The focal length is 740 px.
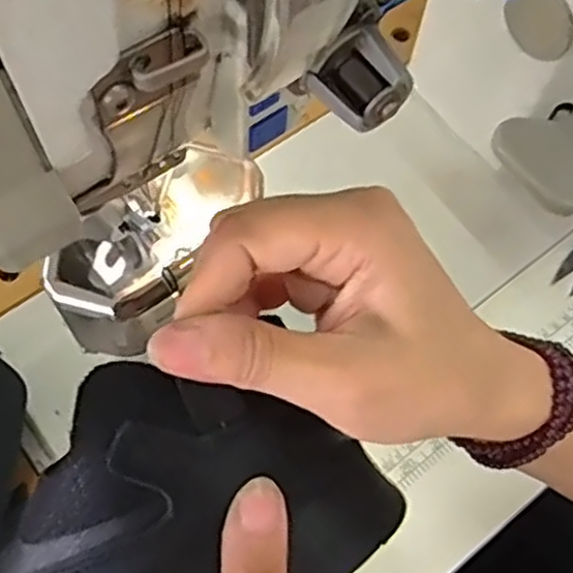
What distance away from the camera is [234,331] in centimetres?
19.7

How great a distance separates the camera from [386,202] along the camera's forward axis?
203 millimetres

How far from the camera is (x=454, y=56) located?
475 mm

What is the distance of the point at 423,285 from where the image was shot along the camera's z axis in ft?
0.68

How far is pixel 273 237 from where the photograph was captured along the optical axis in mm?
196

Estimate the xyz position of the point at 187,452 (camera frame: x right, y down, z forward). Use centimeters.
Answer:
(-2.7, 4.6, 20.8)

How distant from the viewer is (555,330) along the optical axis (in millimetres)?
478

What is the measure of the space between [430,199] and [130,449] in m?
0.35

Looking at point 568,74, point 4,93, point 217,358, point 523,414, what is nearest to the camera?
point 4,93

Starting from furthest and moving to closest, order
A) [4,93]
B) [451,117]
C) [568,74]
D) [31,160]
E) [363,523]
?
[451,117], [568,74], [363,523], [31,160], [4,93]

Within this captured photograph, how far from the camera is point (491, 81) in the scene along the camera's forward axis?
0.47m

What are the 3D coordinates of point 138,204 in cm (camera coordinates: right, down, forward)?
(-6.1, -3.4, 30.8)

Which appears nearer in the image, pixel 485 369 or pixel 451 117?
pixel 485 369

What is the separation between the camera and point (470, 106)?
1.644ft

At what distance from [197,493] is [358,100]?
11.6 centimetres

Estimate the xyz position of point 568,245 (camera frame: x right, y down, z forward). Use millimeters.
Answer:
(195, -28, 505)

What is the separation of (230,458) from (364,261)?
68 mm

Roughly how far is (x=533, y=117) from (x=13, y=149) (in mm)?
381

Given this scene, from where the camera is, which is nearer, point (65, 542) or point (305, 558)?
point (65, 542)

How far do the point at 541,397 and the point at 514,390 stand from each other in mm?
15

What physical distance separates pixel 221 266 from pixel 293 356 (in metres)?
0.03

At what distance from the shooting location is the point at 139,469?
205 millimetres

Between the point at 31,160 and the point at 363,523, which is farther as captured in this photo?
the point at 363,523
